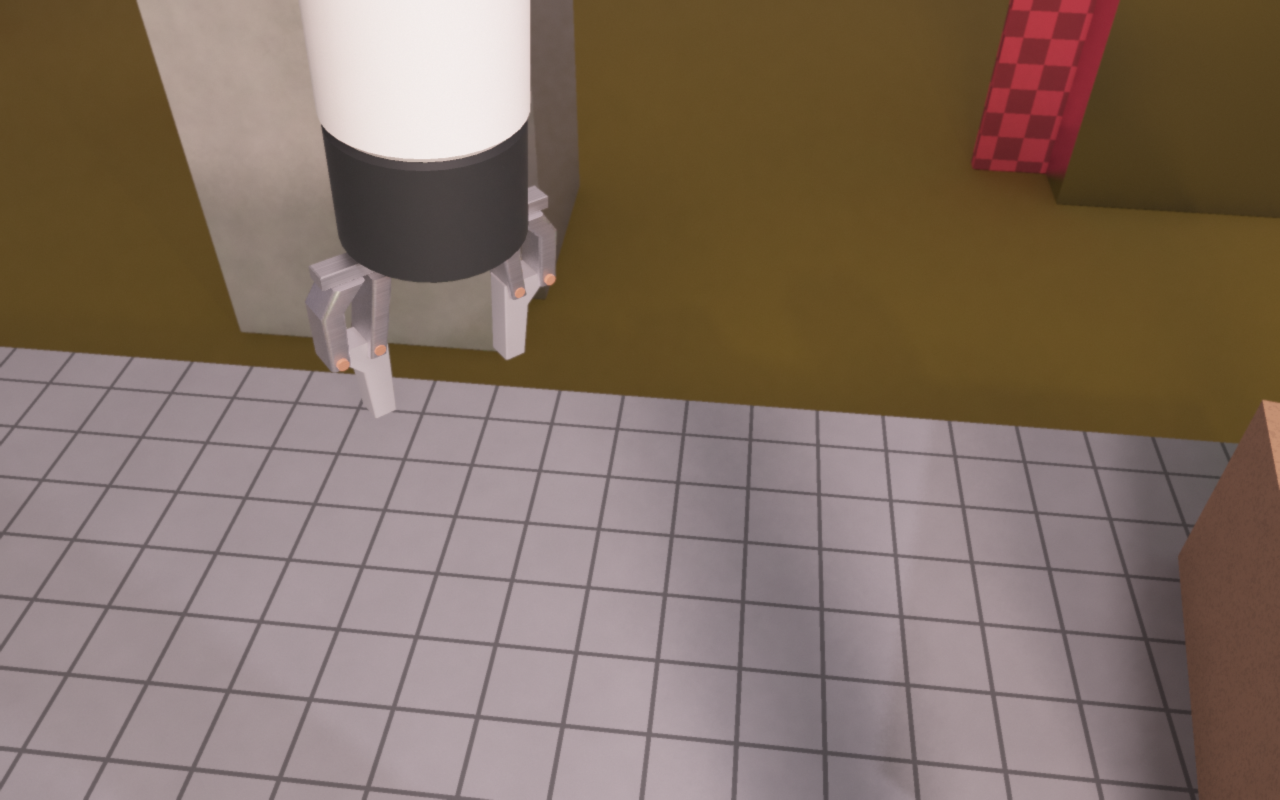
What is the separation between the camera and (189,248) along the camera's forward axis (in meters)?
1.971

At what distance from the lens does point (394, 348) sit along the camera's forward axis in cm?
175.4

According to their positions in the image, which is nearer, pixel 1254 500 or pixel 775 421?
pixel 1254 500

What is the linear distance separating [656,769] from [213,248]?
1.742 metres

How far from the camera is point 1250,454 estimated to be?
0.520 m

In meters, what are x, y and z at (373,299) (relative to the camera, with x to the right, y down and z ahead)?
(-0.095, -0.036, 0.376)

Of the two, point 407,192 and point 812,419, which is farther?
point 812,419

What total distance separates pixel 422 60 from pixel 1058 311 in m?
1.734

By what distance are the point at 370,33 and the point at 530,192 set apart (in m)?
0.116

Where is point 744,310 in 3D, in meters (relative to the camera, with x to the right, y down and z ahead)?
(0.183, -0.157, 1.838)

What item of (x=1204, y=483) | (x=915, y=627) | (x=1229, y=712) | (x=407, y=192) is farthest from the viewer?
(x=1204, y=483)

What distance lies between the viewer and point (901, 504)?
2.062 feet

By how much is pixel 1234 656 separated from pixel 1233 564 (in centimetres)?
4.9

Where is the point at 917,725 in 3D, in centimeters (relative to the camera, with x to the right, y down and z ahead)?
(13.7, 16.1, 51.9)

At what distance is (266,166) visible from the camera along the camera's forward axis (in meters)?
1.554

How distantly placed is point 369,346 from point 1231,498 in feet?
1.417

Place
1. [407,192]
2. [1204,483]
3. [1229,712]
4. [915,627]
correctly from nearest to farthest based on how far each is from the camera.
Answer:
[407,192]
[1229,712]
[915,627]
[1204,483]

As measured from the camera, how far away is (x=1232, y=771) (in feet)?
1.506

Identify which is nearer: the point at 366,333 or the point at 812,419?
the point at 366,333

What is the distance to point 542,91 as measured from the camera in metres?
1.674

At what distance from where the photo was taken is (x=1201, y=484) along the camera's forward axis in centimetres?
64.2

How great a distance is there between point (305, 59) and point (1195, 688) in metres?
1.318

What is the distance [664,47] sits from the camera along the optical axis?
2658 mm
